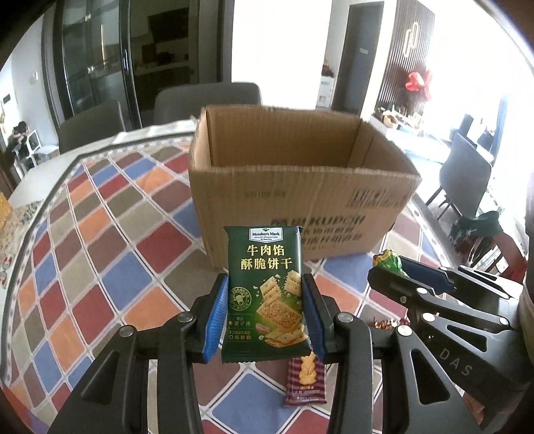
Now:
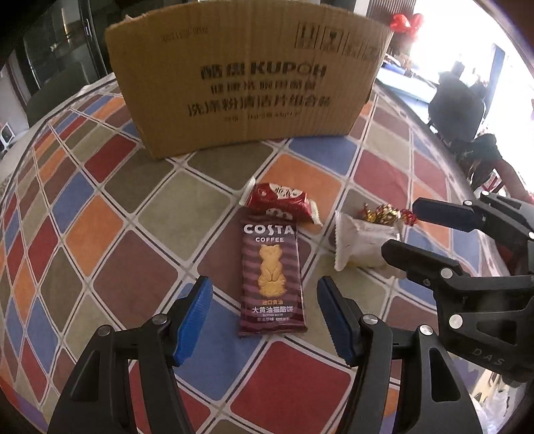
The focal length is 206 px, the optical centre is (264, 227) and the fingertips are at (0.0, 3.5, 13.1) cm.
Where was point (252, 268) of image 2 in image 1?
[295, 367]
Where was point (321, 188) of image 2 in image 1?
[344, 304]
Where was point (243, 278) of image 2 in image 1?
[289, 373]
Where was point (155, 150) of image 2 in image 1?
[216, 260]
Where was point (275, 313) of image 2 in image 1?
[308, 394]
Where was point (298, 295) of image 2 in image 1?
[323, 383]
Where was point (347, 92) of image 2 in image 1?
[376, 229]
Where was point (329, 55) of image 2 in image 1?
[370, 209]
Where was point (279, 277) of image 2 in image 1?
[312, 372]
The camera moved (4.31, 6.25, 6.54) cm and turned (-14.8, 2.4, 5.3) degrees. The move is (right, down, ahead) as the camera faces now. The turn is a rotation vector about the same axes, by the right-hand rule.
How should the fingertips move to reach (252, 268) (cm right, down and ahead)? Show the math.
Same point in image 1: (295, 367)
Lens distortion: too large to triangulate
Estimated depth: about 14.0 cm
Right of the camera = (x - centre x) * depth / focal length = (252 - 264) * 14.0 / 206 = -0.8 cm
Down from the camera = (y - centre y) * depth / focal length = (268 - 227) * 14.0 / 206 = 2.8 cm
Offset = (right, down, depth) - fingertips = (-0.8, 2.8, 14.0) - (0.0, 3.5, 13.1) = (-0.8, -0.7, 0.9) cm
If I closed now, would that point be between the fingertips? maybe
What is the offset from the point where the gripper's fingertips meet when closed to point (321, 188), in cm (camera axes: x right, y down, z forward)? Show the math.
Same point in image 1: (344, 304)
Lens distortion: too large to triangulate
Estimated depth: about 18.3 cm
Right of the camera: about 5.3 cm
Down from the camera: about -3.5 cm
Offset = (right, down, depth) - fingertips = (5.3, -3.5, 18.3) - (0.0, 3.5, 13.1) = (5.3, -7.0, 5.2) cm
If I closed now, would that point be between the fingertips? no
